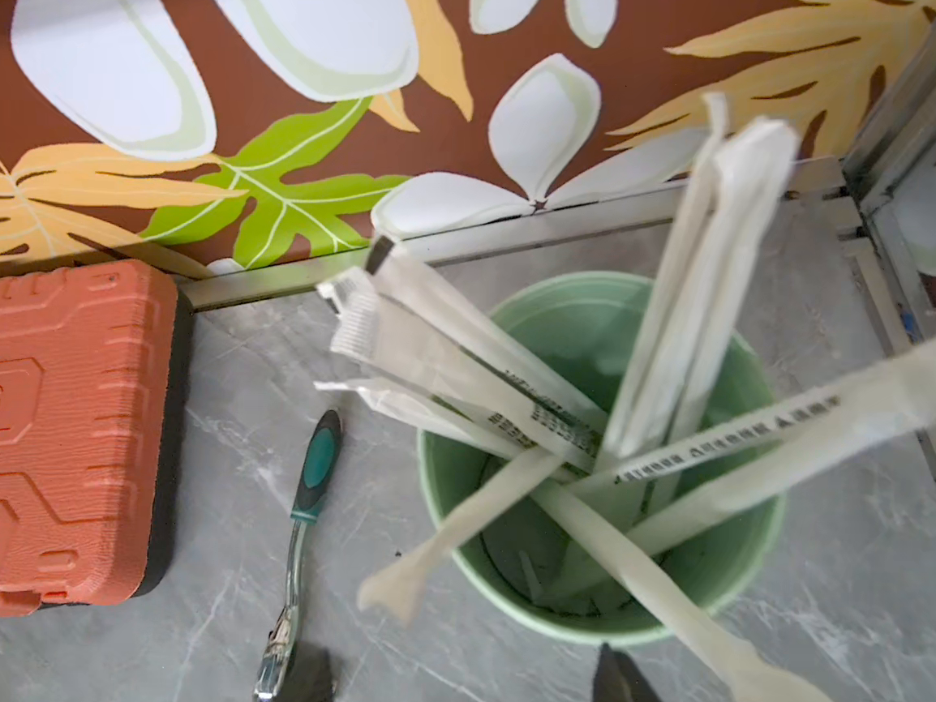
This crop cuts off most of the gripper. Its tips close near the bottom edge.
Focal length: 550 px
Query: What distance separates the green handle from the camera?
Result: About 31.9cm.
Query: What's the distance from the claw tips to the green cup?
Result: About 13.4cm.
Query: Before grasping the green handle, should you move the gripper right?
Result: No
